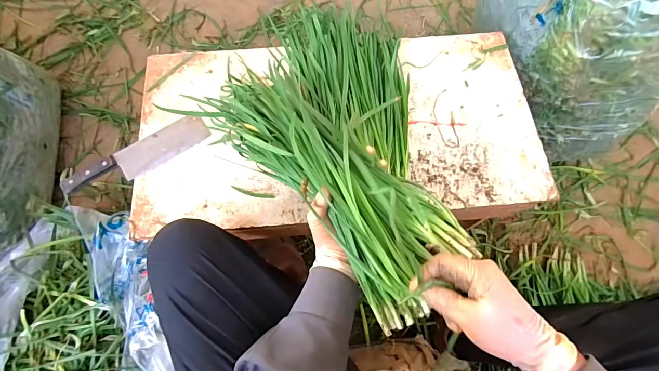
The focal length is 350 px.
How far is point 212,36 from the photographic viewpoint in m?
1.152

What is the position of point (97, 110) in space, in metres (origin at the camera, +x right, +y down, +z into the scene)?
(-0.700, -0.227, 1.044)

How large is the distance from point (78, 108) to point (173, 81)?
54.1cm

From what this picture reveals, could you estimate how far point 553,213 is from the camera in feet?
3.128

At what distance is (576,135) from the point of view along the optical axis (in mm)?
870

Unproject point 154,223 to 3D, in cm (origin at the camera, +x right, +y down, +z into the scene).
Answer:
(-30.8, 6.7, 60.9)

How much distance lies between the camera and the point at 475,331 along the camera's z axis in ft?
1.095

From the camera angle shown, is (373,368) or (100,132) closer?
(373,368)

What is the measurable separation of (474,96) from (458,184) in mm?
202

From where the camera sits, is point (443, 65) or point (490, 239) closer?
point (443, 65)

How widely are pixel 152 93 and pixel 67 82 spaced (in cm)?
59.5

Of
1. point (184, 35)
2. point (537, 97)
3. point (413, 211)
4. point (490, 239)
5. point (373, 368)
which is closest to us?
point (413, 211)

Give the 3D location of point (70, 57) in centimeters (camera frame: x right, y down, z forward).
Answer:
(-83.6, -41.3, 111.9)

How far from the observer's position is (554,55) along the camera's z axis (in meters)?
0.683

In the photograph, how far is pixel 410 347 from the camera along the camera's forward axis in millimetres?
692

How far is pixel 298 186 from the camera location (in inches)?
19.57

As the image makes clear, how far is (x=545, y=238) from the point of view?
931mm

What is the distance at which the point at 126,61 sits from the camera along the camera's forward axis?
1.118 m

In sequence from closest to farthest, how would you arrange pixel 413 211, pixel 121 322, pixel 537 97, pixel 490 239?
pixel 413 211
pixel 121 322
pixel 537 97
pixel 490 239

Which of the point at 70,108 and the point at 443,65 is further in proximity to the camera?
the point at 70,108

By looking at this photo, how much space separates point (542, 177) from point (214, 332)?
613mm

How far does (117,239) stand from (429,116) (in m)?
0.703

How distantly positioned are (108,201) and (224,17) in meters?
0.707
